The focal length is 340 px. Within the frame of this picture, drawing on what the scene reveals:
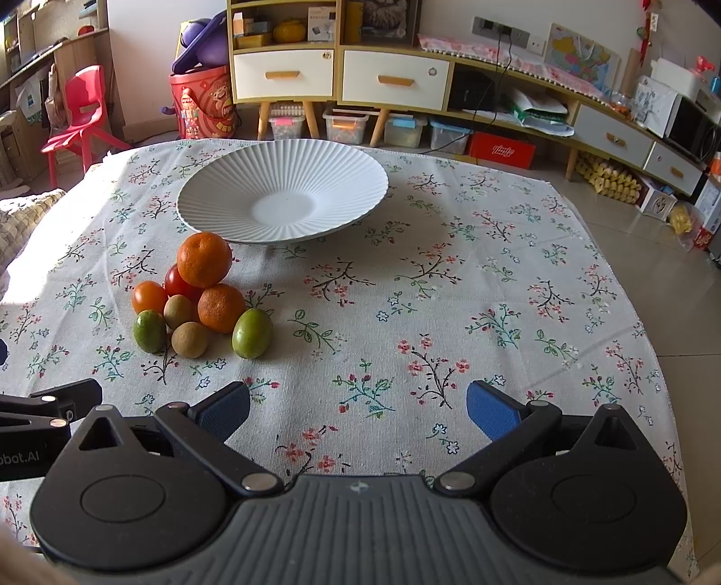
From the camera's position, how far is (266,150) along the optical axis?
36.4 cm

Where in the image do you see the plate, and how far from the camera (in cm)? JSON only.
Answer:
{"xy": [216, 198], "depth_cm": 31.5}

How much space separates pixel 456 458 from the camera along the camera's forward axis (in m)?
0.19

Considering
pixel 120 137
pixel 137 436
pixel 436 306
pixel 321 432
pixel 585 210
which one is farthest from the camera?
pixel 120 137

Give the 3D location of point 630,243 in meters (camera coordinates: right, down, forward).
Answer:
(1.126, -0.259, 1.027)

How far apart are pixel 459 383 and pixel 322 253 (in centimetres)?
16.2

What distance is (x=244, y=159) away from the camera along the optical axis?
1.158ft

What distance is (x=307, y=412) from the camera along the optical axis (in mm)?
201

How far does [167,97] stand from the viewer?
1177mm

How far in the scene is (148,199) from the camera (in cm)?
35.3

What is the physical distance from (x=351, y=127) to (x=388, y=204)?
963 millimetres

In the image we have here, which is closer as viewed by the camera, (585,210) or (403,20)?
(403,20)

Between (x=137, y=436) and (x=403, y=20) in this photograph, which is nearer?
(x=137, y=436)

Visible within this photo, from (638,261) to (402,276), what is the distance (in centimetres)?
126.8

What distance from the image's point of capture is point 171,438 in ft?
0.23

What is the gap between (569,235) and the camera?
367mm

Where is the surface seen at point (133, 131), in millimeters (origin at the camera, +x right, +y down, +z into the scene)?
(-1159, -899, 1263)

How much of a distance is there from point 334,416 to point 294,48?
3.833 feet
